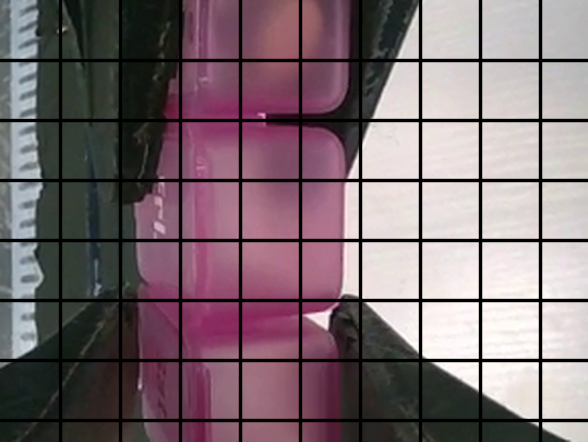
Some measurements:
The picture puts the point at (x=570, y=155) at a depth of 29.9 centimeters.
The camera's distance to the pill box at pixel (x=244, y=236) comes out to 10.3 centimeters.
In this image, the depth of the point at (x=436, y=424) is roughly 8.6 centimeters.
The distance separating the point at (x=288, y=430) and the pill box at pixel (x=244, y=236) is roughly 2.7 centimeters.
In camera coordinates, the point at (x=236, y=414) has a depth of 10.4 centimeters.
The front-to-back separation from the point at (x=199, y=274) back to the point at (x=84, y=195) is 32.7 centimeters.
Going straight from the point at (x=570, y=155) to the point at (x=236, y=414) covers 22.9 centimeters.
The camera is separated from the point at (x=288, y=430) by 10.7 centimeters.
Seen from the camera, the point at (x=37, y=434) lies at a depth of 7.9 centimeters.
